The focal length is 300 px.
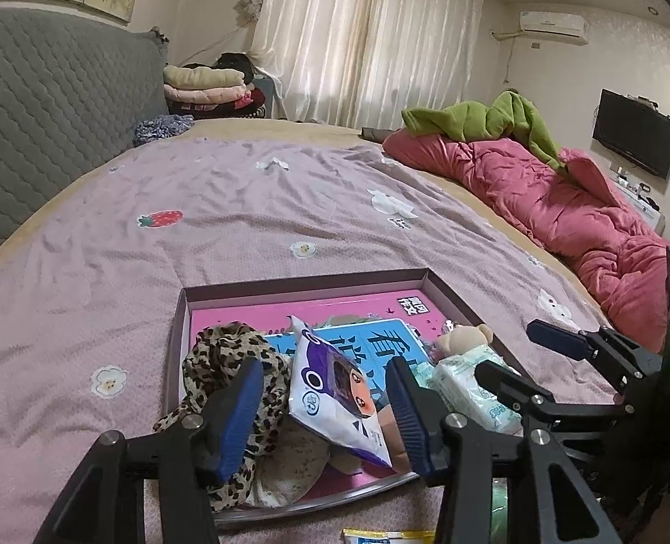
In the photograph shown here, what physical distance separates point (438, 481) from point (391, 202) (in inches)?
21.75

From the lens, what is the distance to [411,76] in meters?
2.385

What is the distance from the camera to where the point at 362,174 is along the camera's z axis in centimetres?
71.7

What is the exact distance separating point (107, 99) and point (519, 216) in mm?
1383

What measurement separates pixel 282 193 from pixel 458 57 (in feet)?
10.180

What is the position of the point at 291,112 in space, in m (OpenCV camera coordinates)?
(-0.390, -1.463, 2.414)

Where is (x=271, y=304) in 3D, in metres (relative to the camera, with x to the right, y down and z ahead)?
(-0.068, 0.035, 0.314)

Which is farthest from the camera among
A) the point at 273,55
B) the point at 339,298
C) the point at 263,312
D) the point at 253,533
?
the point at 273,55

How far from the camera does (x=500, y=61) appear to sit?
2353 mm

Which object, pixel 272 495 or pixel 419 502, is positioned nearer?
pixel 272 495

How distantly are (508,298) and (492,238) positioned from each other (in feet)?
0.729

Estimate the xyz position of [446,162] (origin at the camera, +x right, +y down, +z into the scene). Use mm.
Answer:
(391, -386, 935)

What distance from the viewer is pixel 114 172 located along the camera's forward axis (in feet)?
1.742

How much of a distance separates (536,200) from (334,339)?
2.589 feet

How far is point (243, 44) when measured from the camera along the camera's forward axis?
1924 mm

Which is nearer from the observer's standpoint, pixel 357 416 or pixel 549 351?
pixel 357 416

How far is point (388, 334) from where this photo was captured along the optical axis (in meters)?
0.301

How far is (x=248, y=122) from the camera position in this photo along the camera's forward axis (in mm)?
1347

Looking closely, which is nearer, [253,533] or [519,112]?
[253,533]

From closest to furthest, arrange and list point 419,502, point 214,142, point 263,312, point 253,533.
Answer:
point 253,533 < point 419,502 < point 263,312 < point 214,142

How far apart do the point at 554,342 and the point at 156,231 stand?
49.5 centimetres

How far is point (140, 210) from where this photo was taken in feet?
1.388

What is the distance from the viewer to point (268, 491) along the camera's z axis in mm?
135
